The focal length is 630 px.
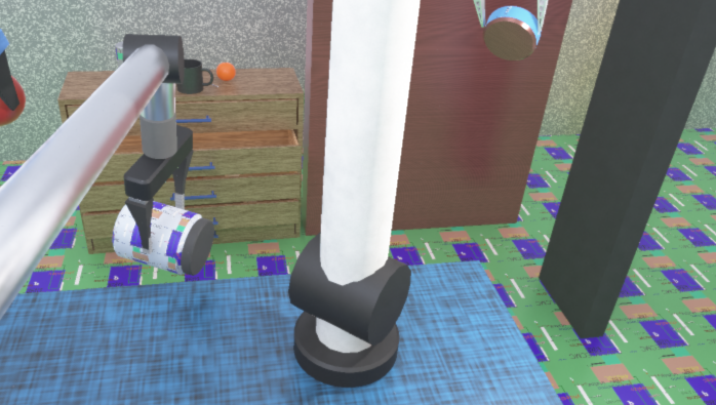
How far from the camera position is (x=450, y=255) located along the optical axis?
2346 millimetres

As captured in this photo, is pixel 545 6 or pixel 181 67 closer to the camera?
pixel 181 67

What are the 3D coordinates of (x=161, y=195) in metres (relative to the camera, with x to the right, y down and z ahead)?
(-0.632, -0.023, 2.026)

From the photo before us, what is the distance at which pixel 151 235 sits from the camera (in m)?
0.856

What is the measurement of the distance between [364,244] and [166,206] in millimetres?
339

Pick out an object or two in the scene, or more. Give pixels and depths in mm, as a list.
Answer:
- can (511, 33): 969 mm
- jar (169, 239): 853 mm

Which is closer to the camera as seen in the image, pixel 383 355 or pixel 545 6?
pixel 383 355

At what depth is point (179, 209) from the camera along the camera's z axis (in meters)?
0.891

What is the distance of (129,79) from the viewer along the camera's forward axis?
577 millimetres

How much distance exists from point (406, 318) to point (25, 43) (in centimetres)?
221.6

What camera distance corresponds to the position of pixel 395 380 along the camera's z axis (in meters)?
0.799

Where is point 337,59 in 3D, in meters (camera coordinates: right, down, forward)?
(-0.019, -0.136, 0.604)

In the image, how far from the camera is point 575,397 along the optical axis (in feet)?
5.942

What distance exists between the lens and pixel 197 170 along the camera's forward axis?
78.60 inches

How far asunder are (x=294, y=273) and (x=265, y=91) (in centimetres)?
139.1

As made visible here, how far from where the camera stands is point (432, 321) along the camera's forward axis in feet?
2.943

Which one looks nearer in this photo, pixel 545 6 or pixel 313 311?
pixel 313 311

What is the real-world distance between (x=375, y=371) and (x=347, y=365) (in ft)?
0.126
